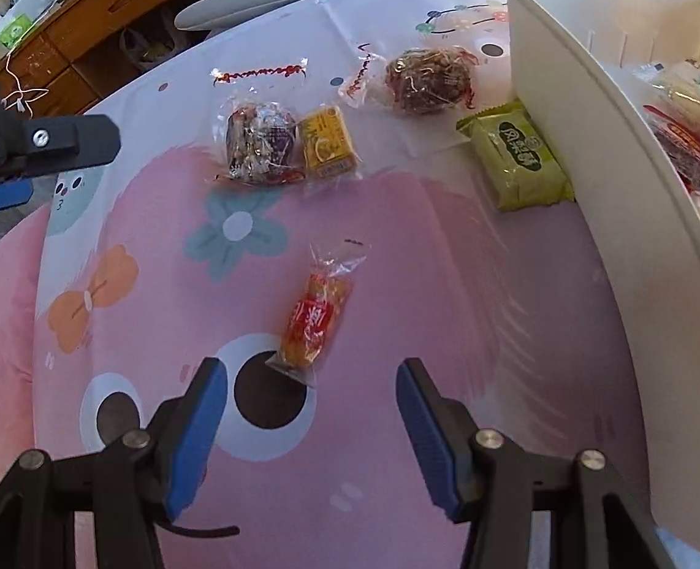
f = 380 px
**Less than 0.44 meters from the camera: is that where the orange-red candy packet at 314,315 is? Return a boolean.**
true

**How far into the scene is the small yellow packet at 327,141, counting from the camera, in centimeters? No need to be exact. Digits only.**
21

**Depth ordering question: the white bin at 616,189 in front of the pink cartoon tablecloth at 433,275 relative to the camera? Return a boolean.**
true

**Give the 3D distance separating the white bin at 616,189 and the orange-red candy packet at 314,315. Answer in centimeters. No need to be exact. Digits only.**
15

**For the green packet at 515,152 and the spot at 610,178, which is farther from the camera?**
green packet at 515,152

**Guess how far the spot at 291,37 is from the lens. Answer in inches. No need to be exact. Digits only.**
11

